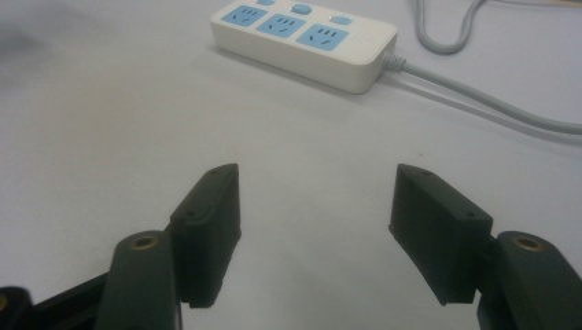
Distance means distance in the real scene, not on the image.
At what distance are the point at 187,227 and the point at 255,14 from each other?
0.26 metres

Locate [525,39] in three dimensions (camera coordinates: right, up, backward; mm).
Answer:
(224, 120, -283)

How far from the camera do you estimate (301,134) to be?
0.730 ft

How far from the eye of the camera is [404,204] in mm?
91

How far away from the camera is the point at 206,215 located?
7.0 centimetres

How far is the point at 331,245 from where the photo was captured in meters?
0.17

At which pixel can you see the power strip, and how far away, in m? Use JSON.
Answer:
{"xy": [305, 37], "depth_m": 0.249}

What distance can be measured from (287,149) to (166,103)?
0.386ft

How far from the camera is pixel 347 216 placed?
17.9 centimetres

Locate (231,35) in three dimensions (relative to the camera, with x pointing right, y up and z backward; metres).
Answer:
(-0.055, 0.120, -0.275)

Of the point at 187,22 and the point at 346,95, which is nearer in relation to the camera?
the point at 346,95

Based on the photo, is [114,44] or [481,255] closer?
[481,255]

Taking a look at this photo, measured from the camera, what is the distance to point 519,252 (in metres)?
0.06

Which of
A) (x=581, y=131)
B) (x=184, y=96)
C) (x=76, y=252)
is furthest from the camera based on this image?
(x=184, y=96)

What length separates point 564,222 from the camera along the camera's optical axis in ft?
0.56

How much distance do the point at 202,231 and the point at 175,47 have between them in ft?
0.96

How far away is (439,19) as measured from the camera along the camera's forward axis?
12.28 inches

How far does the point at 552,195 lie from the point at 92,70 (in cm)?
38.7
